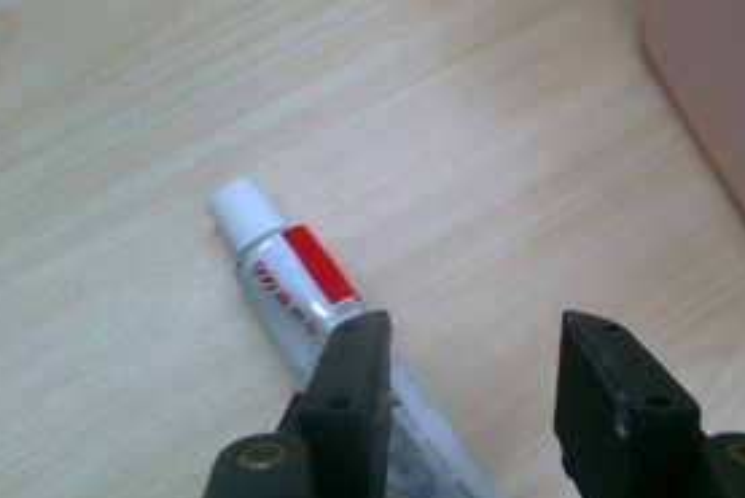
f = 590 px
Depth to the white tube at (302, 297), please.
The camera is 134 mm from the white tube at (302, 297).
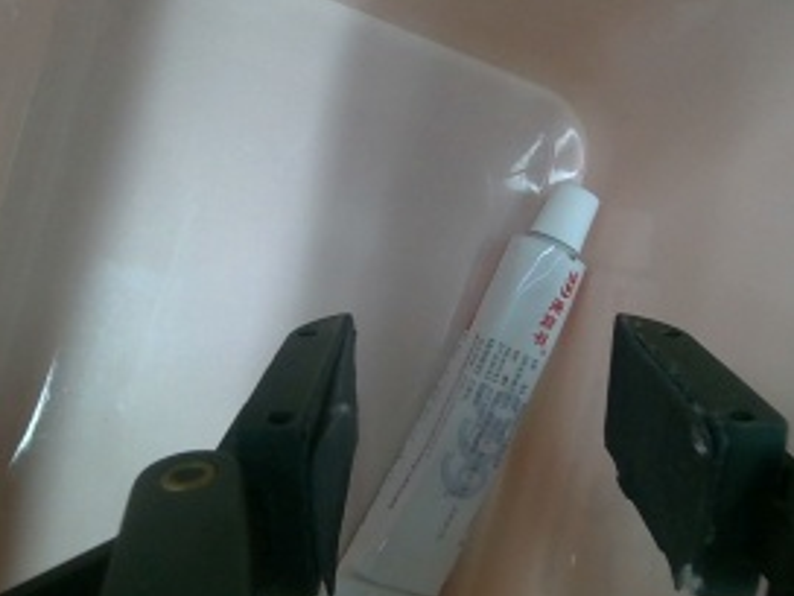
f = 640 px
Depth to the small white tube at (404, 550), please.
The camera is 174 mm from the small white tube at (404, 550).
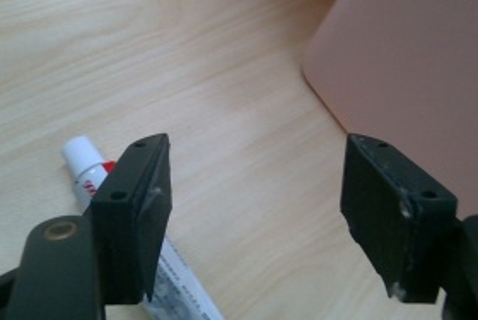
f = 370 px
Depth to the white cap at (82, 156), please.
The camera is 154 mm from the white cap at (82, 156).
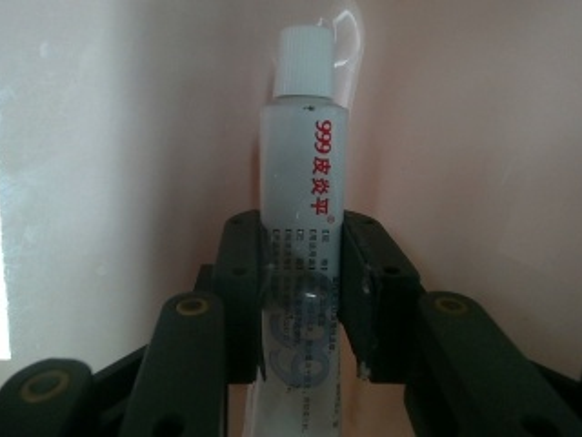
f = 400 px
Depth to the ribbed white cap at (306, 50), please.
The camera is 95 mm from the ribbed white cap at (306, 50).
